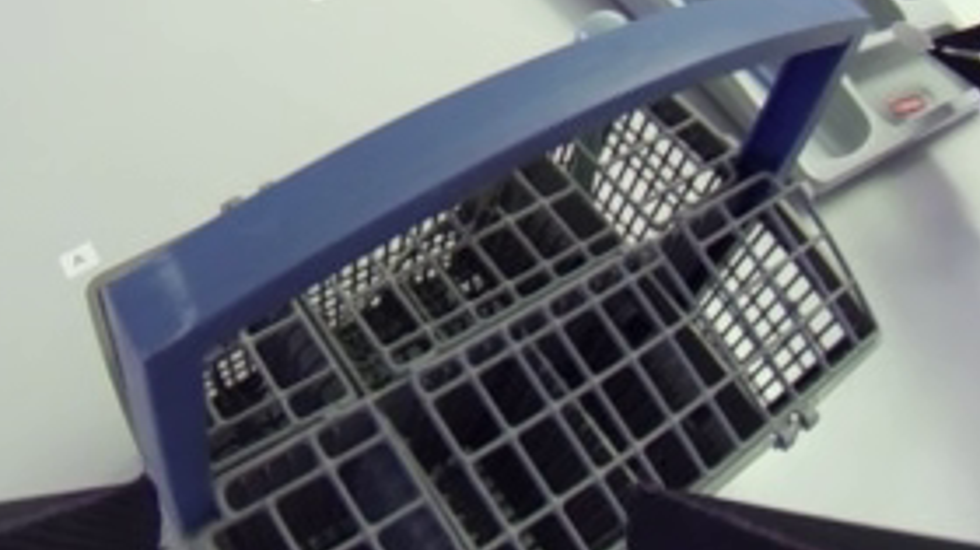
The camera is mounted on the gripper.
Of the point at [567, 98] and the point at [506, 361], the point at [506, 361] is lower.
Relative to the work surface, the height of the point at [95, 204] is 0 cm.
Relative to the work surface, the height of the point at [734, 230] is 12 cm.
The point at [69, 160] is 0 cm above the work surface.
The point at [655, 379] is 12 cm above the work surface.
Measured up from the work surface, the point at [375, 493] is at 12 cm.
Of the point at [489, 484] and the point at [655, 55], the point at [489, 484] is lower.
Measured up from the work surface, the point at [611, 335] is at 12 cm.
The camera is 32 cm above the work surface.
